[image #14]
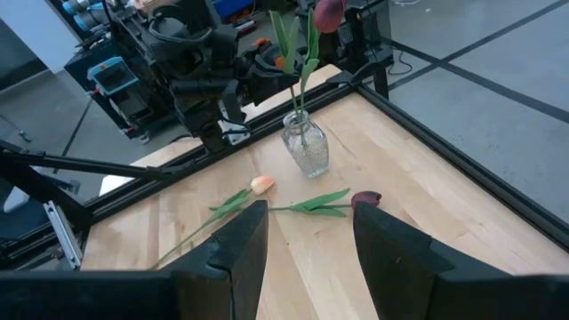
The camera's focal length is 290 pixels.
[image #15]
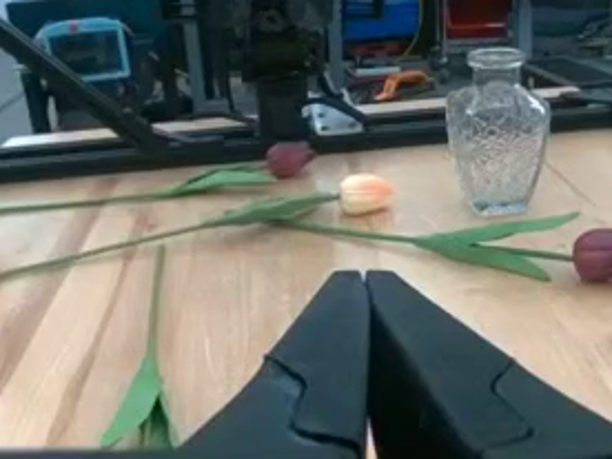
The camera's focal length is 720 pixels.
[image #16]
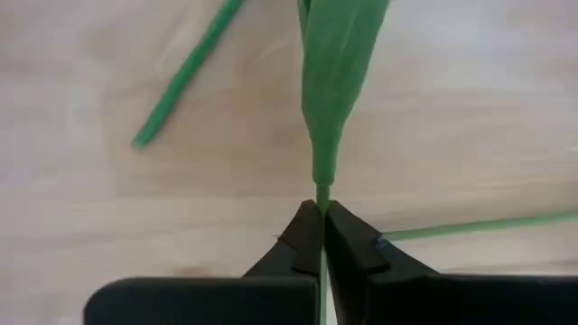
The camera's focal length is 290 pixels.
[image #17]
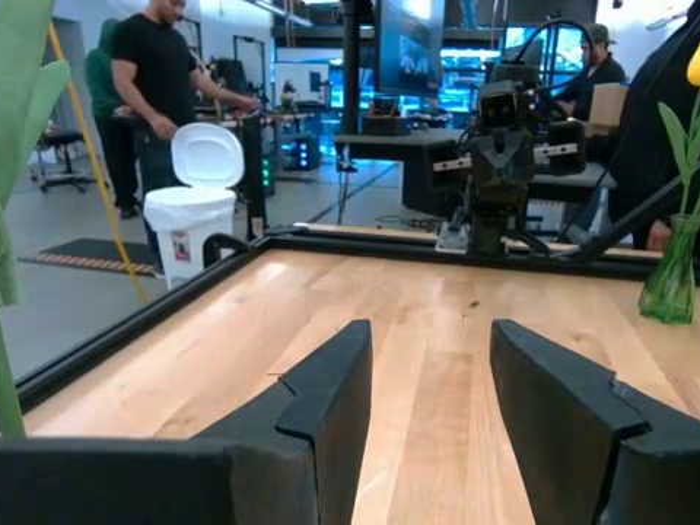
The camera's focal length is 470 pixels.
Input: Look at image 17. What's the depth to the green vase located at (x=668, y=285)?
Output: 539 millimeters.
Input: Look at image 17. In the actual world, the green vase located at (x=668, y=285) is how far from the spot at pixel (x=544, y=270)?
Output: About 193 millimeters, straight-line.
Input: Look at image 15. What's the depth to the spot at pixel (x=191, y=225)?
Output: Its depth is about 615 millimeters.
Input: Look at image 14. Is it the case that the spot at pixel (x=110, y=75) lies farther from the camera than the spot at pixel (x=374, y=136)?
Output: yes
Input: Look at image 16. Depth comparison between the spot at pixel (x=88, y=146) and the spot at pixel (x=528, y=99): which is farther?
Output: The spot at pixel (x=528, y=99), it's more distant.
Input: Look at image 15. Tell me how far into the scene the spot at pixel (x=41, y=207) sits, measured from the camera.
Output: Approximately 684 millimeters.
